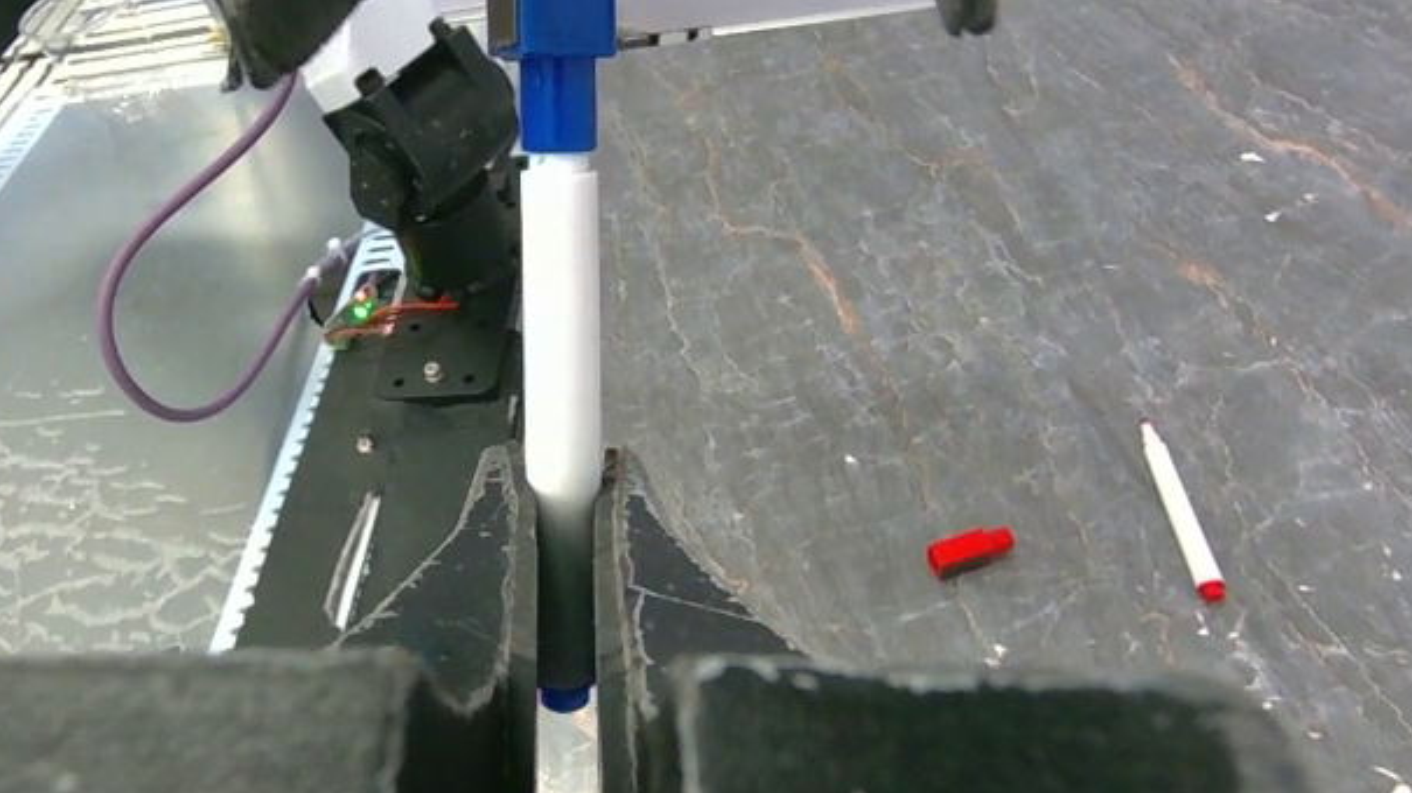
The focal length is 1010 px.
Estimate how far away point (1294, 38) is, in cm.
58.8
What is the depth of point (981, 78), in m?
0.626
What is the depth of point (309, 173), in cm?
70.8
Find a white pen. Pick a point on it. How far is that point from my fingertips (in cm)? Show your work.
Where the fingertips would meet: pixel (574, 469), depth ≈ 15.0 cm
White pen: pixel (1184, 525), depth ≈ 40.1 cm
Forward = object depth − fingertip depth = 40.1 − 15.0 = 25.1 cm
Right of the fingertips ≈ 24.2 cm
Down from the fingertips ≈ 5.2 cm
Distance = √(forward² + right² + down²) = √(25.1² + 24.2² + 5.2²) = 35.3 cm
